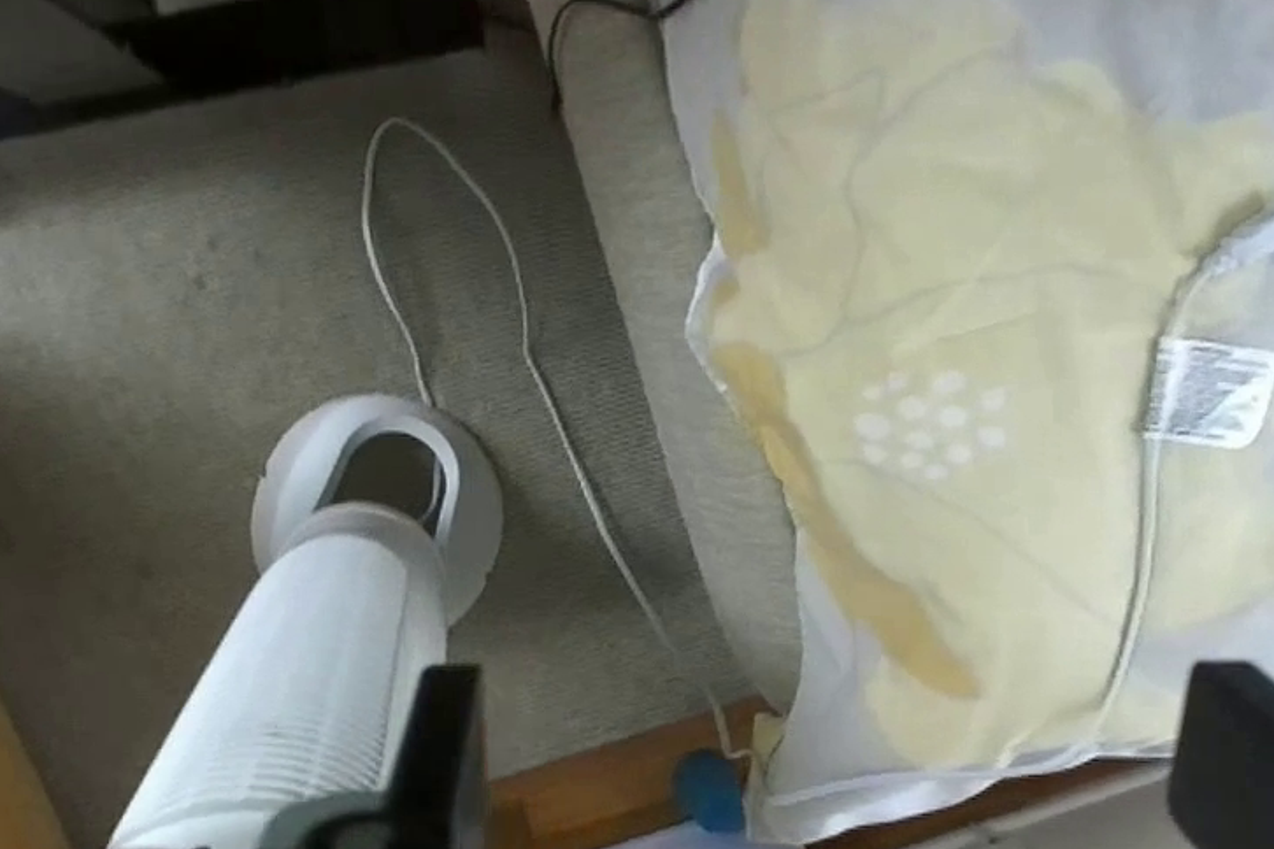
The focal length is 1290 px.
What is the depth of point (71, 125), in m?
1.131
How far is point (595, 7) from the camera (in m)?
0.909
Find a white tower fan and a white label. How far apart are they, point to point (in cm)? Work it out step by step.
White tower fan: at (372, 570), depth: about 85.4 cm
White label: at (1208, 378), depth: about 65.4 cm
Offset in the image plane: about 46.7 cm
Depth offset = 85.4 - 65.4 = 20.0 cm
Straight-line distance = sqrt(offset in the image plane^2 + depth offset^2) = sqrt(46.7^2 + 20.0^2) = 50.8 cm
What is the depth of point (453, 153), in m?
1.280
